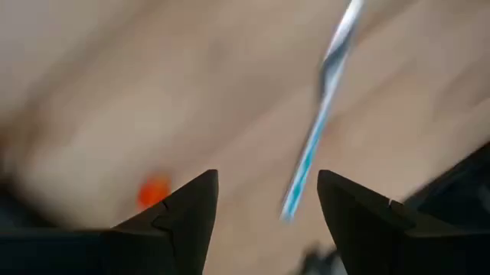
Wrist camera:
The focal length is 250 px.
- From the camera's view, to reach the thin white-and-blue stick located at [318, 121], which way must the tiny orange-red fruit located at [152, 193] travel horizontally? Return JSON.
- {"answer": "right"}
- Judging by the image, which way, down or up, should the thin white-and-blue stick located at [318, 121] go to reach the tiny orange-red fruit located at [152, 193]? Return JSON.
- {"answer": "down"}
